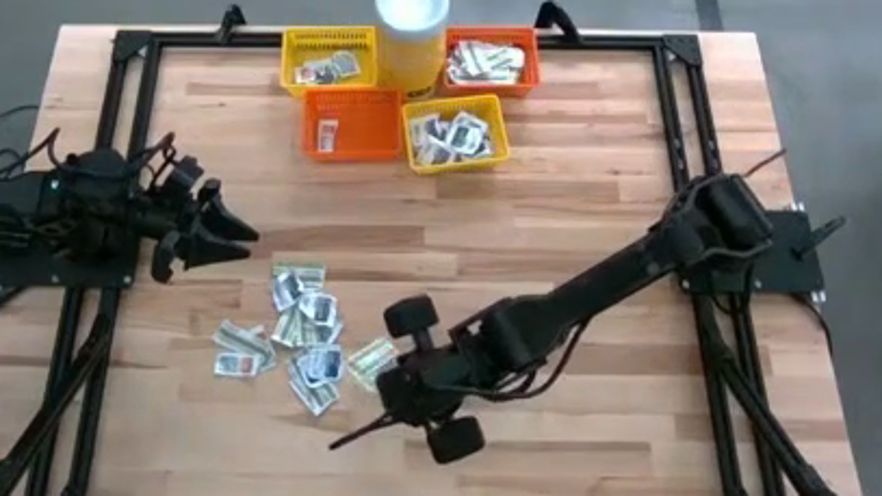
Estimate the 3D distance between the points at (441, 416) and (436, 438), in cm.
2.8
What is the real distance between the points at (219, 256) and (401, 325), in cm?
23.8
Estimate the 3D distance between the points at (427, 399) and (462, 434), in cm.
15.9
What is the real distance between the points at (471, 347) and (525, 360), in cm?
5.7
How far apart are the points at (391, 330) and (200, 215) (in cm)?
28.7
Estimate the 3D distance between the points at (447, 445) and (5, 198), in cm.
59.6
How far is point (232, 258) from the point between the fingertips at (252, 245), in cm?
3.3
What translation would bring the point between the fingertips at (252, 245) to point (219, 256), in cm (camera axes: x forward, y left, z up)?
-2.8, 3.4, -0.9
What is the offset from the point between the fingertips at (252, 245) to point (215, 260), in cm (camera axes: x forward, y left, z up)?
-2.6, 4.0, -1.5
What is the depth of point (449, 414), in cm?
80.4
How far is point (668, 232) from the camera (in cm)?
64.5
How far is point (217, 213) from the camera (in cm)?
89.1
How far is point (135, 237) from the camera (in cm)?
85.8
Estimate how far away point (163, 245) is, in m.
0.778
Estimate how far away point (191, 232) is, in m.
0.814
